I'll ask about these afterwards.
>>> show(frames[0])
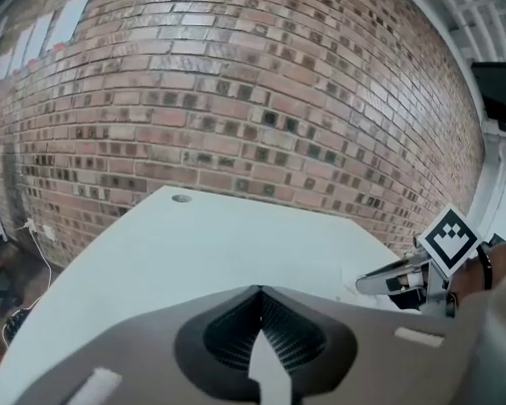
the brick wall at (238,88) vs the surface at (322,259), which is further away the brick wall at (238,88)
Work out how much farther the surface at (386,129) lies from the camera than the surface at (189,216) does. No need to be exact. 17 cm
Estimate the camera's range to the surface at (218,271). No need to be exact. 21 cm
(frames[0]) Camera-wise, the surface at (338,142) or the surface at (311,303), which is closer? the surface at (311,303)
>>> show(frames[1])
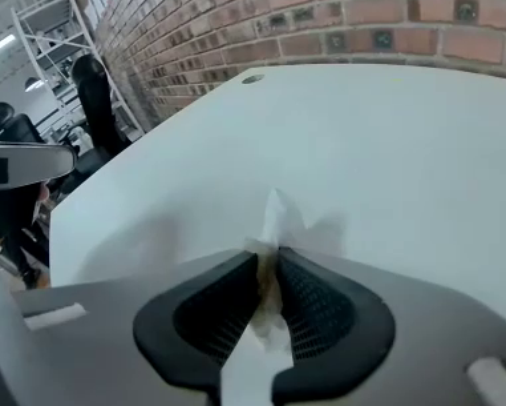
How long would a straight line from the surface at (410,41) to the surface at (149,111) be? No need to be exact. 174 cm
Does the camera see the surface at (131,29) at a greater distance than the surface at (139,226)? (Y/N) Y
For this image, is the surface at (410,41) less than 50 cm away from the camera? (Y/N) Y
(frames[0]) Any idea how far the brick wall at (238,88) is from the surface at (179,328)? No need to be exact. 55 cm
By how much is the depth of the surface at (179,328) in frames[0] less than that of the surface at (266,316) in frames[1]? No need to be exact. 7 cm
